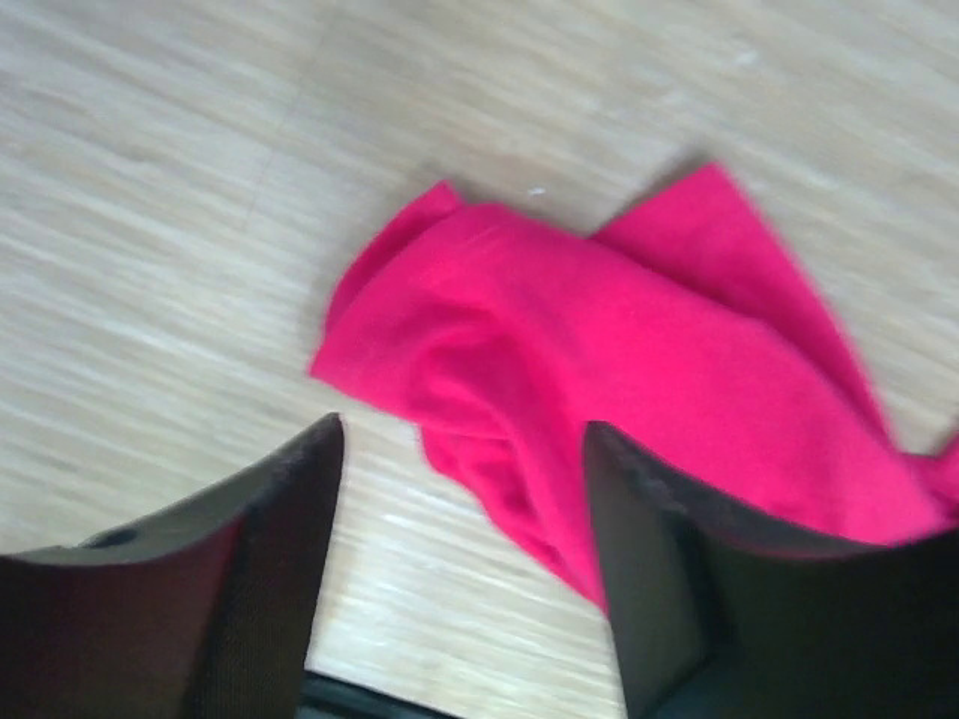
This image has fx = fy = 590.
L/R of the red cloth at (495, 328) w.r.t. gripper:
right
fingertip approach distance the red cloth at (495, 328) (metres):
0.090
